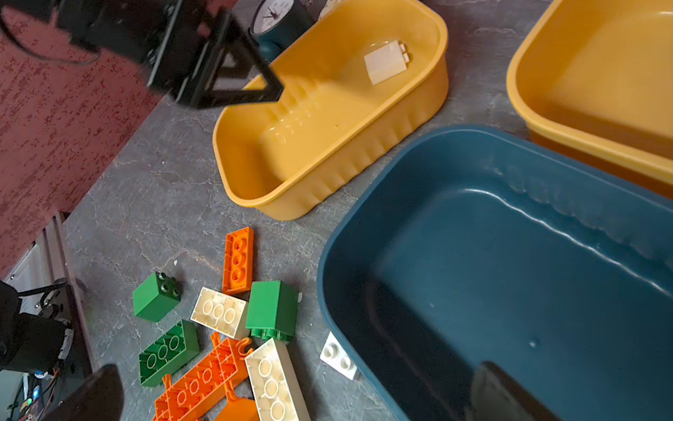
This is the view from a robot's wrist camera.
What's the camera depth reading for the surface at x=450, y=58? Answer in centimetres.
That's 37.1 cm.
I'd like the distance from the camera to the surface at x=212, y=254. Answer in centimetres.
I'd estimate 40.9 cm.
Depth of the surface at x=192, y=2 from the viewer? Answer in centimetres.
The depth is 21.4 cm.
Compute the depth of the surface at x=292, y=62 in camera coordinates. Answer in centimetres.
Maybe 40.2 cm.
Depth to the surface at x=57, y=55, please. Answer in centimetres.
The depth is 53.7 cm.
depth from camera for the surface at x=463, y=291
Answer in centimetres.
About 27.5 cm from the camera.
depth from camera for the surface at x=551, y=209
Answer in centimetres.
Around 26.3 cm.
